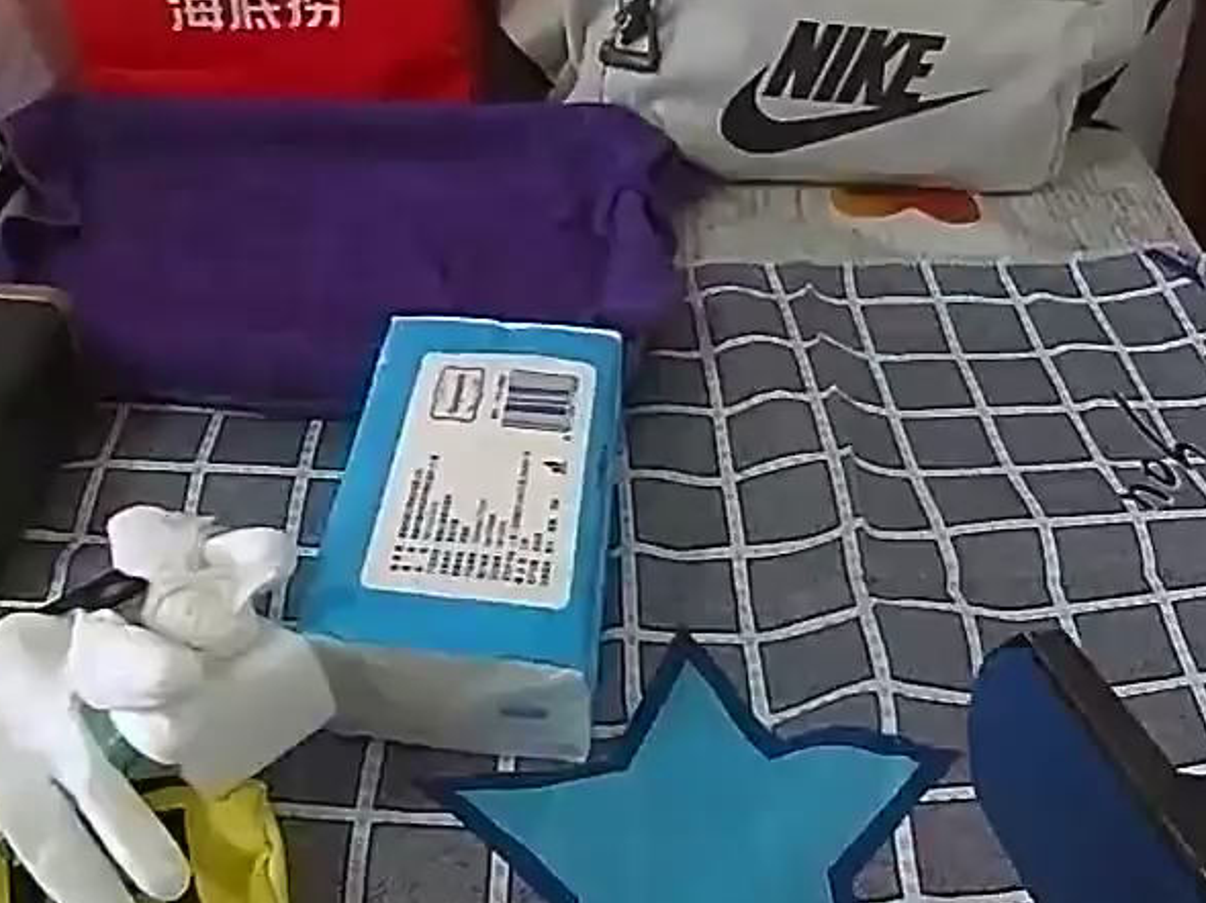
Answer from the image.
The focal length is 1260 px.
Prompt: The blue tissue pack — how wide is it in reality? Report lengths in inches.
Response: 3.6 in

Prompt: In this picture, how far from the camera is the blue tissue pack? Report lengths in inches.
Response: 14.7 in

